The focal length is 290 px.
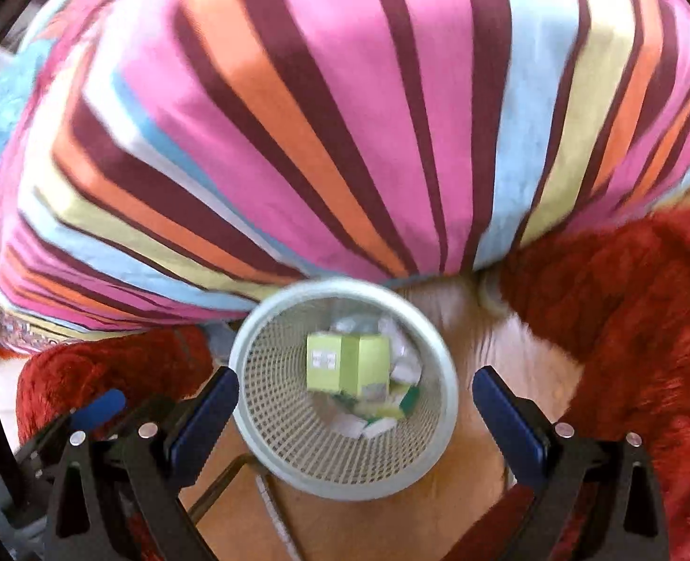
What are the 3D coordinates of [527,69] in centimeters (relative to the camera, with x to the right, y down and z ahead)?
(6.5, -7.8, 6.8)

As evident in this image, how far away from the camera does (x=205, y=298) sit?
24.5 cm

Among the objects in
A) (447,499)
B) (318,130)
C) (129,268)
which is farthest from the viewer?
(447,499)

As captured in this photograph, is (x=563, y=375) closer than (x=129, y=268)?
No

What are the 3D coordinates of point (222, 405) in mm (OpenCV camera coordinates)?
(-46, 45, 92)

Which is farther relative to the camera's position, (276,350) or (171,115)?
(276,350)

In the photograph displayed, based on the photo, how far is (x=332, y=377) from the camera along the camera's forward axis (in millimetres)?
408

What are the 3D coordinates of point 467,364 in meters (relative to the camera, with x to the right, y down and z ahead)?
(0.210, 0.144, 0.452)

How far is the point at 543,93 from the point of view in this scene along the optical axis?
7.8cm

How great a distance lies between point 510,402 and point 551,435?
2.0 cm

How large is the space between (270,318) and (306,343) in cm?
16.1

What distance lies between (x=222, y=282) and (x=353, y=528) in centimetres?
60.9

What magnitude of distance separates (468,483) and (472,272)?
40.9 centimetres

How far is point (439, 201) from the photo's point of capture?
0.153 metres

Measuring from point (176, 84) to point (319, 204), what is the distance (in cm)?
9.1

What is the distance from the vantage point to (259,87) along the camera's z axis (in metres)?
0.074

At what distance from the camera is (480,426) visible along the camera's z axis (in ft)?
1.416

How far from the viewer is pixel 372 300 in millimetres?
266

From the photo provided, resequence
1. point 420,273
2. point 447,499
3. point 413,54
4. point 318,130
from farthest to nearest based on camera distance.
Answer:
point 447,499
point 420,273
point 318,130
point 413,54

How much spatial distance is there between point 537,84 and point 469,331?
44.1 cm

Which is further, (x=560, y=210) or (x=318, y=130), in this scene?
(x=560, y=210)

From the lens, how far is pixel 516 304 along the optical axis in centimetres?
28.2

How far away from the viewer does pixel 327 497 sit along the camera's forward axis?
267mm
